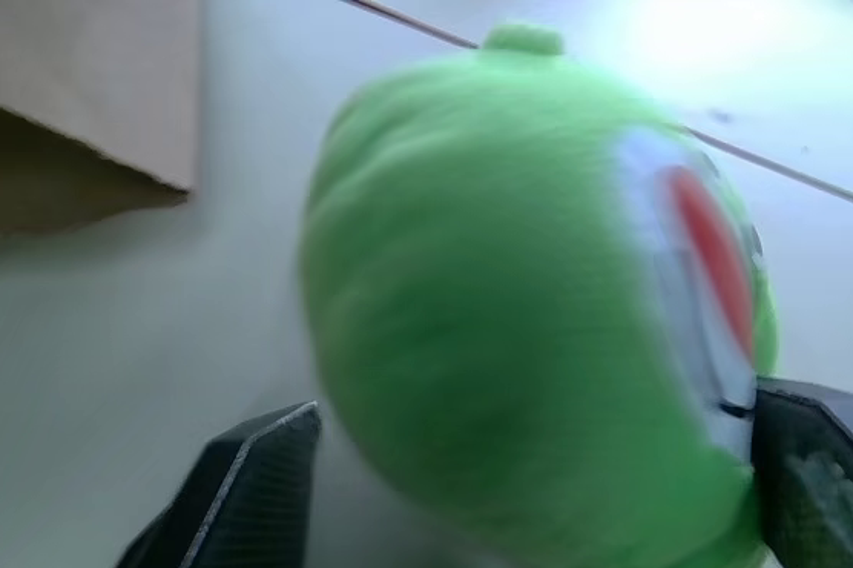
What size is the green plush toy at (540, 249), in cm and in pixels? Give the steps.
Physical size ~ 8.0 cm
Edge pixels: (525, 566), (551, 32)
Apparent size = sqrt((551 - 525)**2 + (566 - 32)**2) = 535 px
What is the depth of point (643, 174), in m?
0.08
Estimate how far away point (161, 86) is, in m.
0.14
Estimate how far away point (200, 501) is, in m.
0.07
